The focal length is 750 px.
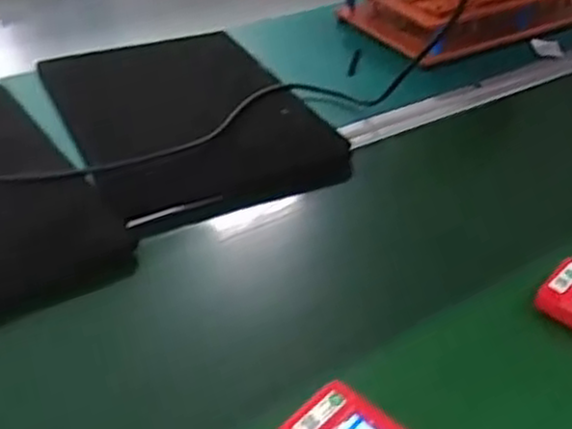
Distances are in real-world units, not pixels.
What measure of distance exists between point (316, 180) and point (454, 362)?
597mm

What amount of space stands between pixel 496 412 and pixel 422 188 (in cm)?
37.7

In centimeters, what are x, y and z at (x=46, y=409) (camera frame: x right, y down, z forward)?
(-18.0, 14.7, 59.0)

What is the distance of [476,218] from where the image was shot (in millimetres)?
1268

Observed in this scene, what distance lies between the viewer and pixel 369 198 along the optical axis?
1.26 m

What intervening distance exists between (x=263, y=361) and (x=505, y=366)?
0.42 m

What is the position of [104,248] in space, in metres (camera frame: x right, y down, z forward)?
(-0.160, 0.029, 0.680)

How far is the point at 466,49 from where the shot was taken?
98.6 cm

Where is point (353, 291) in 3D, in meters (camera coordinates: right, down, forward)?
(0.118, 0.134, 1.311)

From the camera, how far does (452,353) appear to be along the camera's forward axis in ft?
4.05

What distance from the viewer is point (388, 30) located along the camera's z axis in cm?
99.3

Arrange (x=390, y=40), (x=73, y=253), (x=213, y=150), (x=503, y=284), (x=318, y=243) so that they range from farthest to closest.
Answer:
(x=318, y=243) > (x=503, y=284) > (x=390, y=40) > (x=213, y=150) > (x=73, y=253)

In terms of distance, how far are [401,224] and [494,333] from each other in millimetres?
244

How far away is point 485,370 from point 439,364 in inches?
3.30

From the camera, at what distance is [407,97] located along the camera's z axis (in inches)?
37.38

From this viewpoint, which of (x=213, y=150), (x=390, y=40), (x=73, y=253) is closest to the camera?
(x=73, y=253)

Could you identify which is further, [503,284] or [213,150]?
[503,284]

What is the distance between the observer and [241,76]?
93.3cm

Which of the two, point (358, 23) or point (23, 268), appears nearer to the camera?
point (23, 268)

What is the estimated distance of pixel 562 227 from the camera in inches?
48.61

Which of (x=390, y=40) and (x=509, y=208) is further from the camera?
(x=509, y=208)

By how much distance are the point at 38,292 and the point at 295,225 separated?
713mm

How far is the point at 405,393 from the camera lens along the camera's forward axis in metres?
1.28
